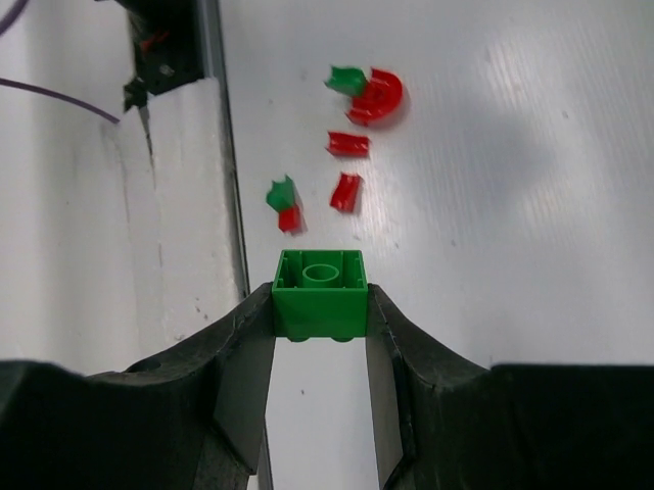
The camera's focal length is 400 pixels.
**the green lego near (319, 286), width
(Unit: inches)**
1.2

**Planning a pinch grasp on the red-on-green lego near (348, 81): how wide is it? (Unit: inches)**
0.8

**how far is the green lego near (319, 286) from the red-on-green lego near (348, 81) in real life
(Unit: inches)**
9.1

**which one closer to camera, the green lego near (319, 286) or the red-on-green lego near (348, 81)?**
green lego

